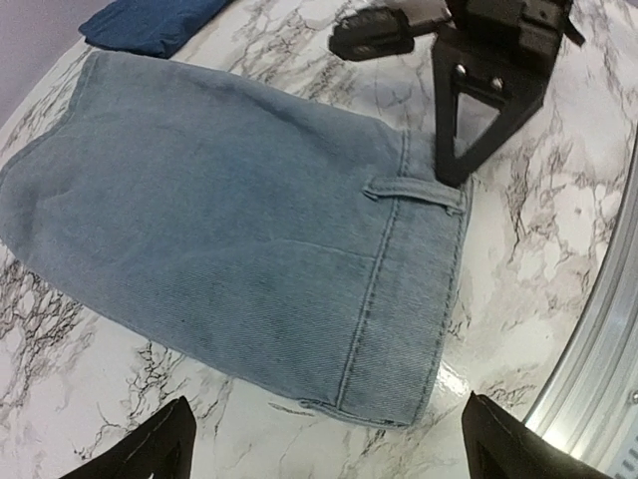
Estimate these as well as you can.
In the left-right direction, the denim at (273, 234) is displaced from the claw by 0.032 meters left.
The blue garment at (143, 27) is located 0.435 meters from the end effector's fingertips.
The along-axis distance from the fingertips to the denim at (273, 234) works out to 0.120 meters.
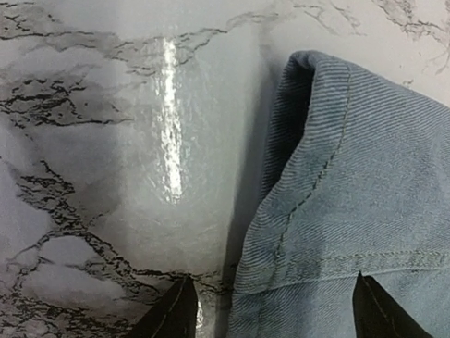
In the left-right direction, the blue garment at (386, 188) is displaced from the claw by 0.042 meters right.
The along-axis distance from the fingertips to the blue garment at (386, 188) works out to 0.030 meters.
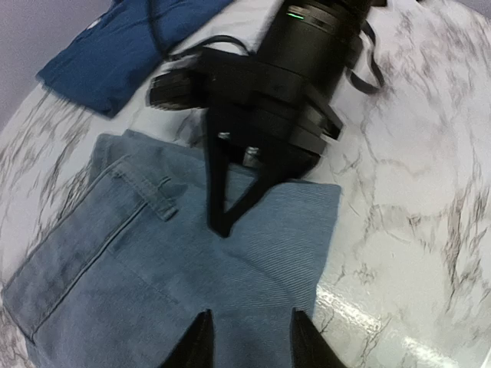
In the left-right direction, the blue garment at (111, 289) is displaced from the claw by 0.092 meters left.
The along-axis distance from the fingertips to the blue garment at (111, 289) works out to 0.041 meters.
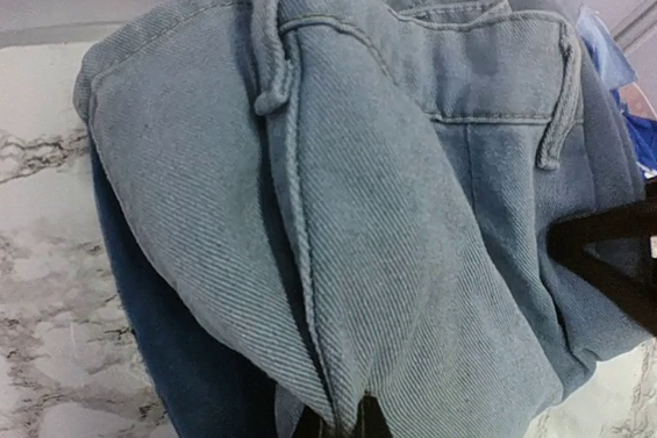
The along-axis distance from the fingertips to the light-blue denim garment at (344, 163) works out to 0.024 meters.
